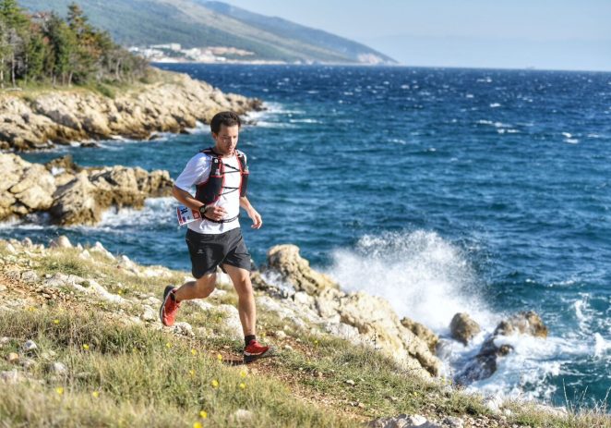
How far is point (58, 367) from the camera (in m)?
5.098
